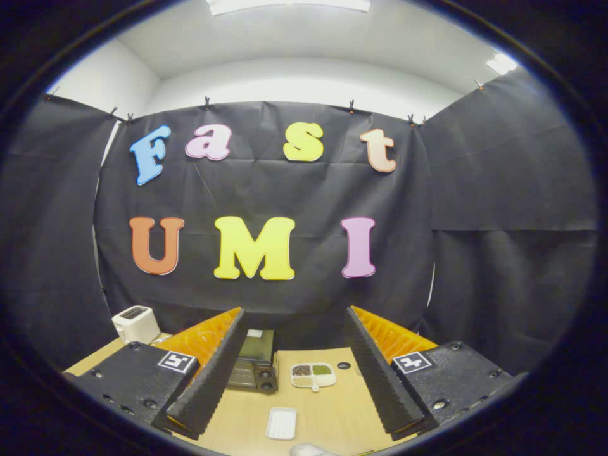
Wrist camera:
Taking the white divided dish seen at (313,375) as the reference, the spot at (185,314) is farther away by 20.8 cm.
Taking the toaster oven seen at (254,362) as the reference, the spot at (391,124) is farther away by 55.4 cm.
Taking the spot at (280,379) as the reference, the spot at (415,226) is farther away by 39.3 cm.
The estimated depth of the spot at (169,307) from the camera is 73.7 cm.
